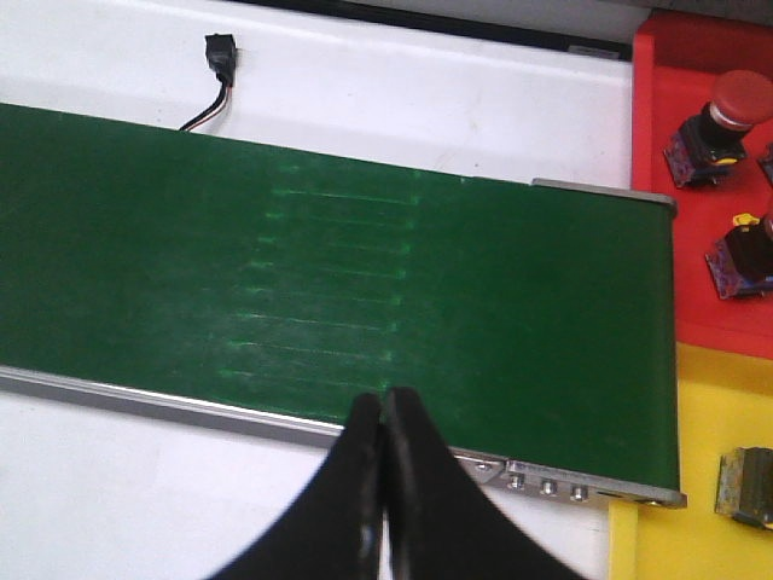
- On which side of the red-capped button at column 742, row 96 do the gripper's jaws appear in the photo, left or right?
- left
- From the camera's perspective, does the red tray at column 683, row 51 sit right or left of the hand?
- right
